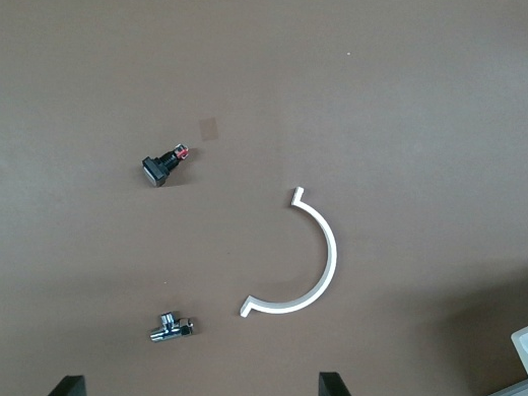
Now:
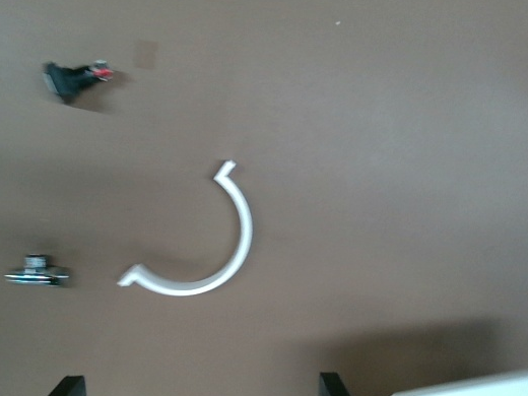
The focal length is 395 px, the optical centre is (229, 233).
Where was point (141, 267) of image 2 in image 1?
[252, 298]
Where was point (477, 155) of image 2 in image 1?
[507, 112]
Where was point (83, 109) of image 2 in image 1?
[173, 185]
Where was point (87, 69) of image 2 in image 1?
[173, 153]
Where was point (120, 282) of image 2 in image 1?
[239, 316]
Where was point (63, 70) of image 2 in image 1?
[155, 160]
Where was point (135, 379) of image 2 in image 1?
out of view
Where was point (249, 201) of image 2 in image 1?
[324, 215]
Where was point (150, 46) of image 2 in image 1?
[210, 121]
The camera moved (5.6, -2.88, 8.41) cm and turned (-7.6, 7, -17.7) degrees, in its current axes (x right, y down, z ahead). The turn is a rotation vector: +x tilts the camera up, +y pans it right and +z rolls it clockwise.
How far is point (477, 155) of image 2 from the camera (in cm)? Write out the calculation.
In image 1: (507, 112)
Lens distortion: small
With the camera's turn undone = (507, 112) rotated by (7.6, -7, 17.7) degrees = (478, 146)
Shift in y = 146 - 155 = -9 px, too small to triangulate
Estimated depth ≈ 47.3 cm
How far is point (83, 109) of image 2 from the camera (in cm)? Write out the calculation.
In image 1: (173, 185)
Lens distortion: small
With the camera's turn undone = (173, 185) rotated by (7.6, -7, 17.7) degrees = (148, 106)
Shift in x = 148 - 83 = 65 px
Pixels from centre = 148 - 229 = -81 px
Depth = (focal length * move right - pixels from centre * move ahead) / shift = (395 * 5.6 - (-81) * 8.41) / 65 = (2212 - (-681.21)) / 65 = 2893.21 / 65 = 44.5 cm
